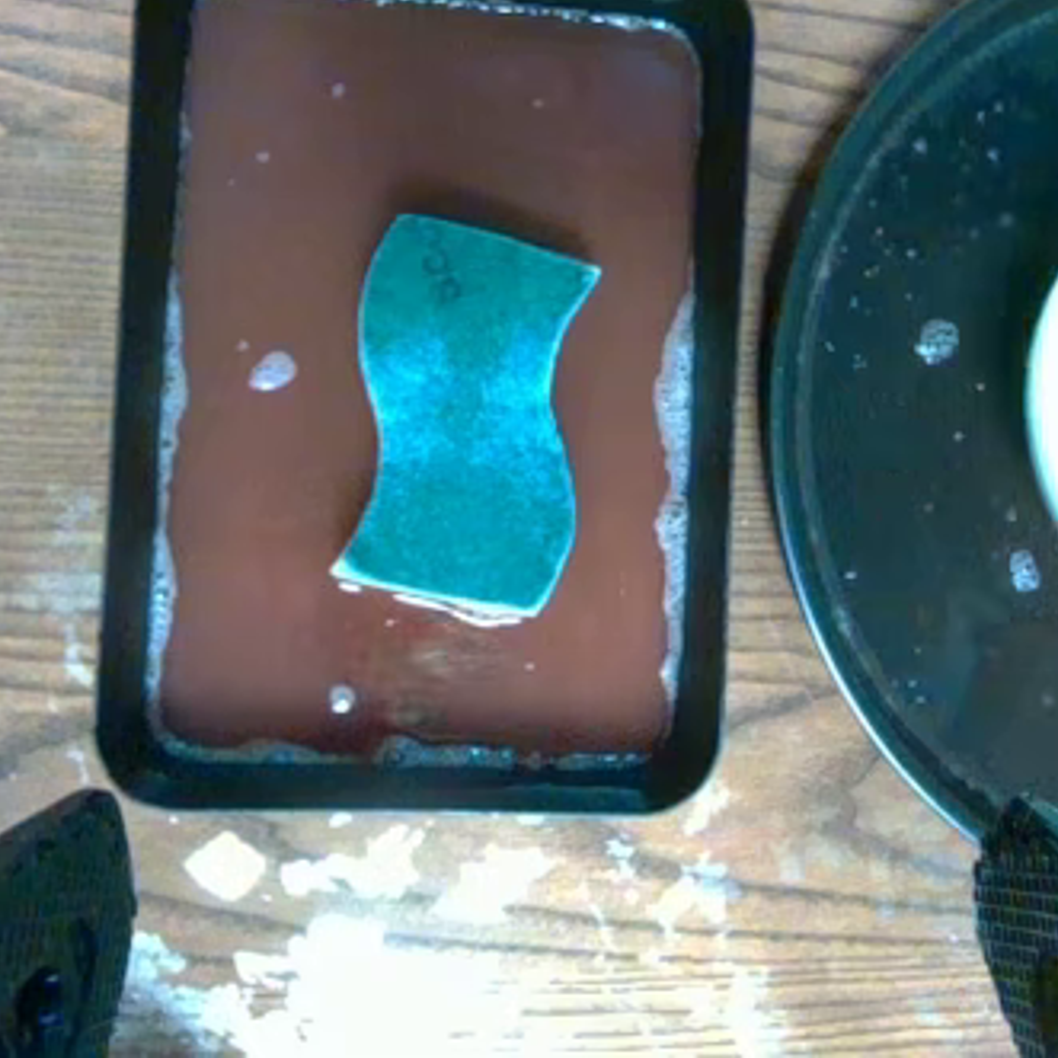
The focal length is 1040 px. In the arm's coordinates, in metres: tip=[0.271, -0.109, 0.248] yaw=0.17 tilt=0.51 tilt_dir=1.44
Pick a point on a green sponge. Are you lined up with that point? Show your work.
Green sponge: at (474, 295)
Spot straight below the gripper: (427, 609)
Gap right in the picture ≈ 0.013 m
Gap up in the picture ≈ 0.100 m
Picture right, in the arm's axes = (cos(yaw), sin(yaw)) = (cos(0.17), sin(0.17)) = (0.986, 0.169)
Picture up, in the arm's axes = (-sin(yaw), cos(yaw)) = (-0.169, 0.986)
Move = gap right · picture right + gap up · picture up = 0.013 · (0.986, 0.169) + 0.100 · (-0.169, 0.986) = (-0.004, 0.101) m
Target = tip + move = (0.271, -0.109) + (-0.004, 0.101) = (0.267, -0.008) m
Length of the move = √((-0.004)² + 0.101²) = 0.101 m
Lined up (within 0.02 m)? 0.101 ≥ 0.02, so no
